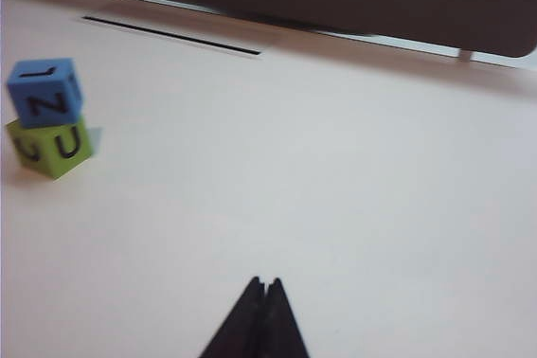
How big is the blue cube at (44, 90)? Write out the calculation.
True size ≈ 6.5 cm
Opposite edges: (42, 60), (47, 125)
Size in pixels = sqrt((47 - 42)^2 + (125 - 60)^2) = 65 px
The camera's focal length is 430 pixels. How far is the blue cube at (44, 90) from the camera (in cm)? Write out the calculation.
Depth = focal length * true size / size in pixels = 430 * 6.5 / 65 = 43.0 cm
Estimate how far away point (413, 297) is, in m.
0.34
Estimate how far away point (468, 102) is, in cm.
60.6
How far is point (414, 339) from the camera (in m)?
0.31
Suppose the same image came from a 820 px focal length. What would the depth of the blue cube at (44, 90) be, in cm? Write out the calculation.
Depth = focal length * true size / size in pixels = 820 * 6.5 / 65 = 82.0 cm
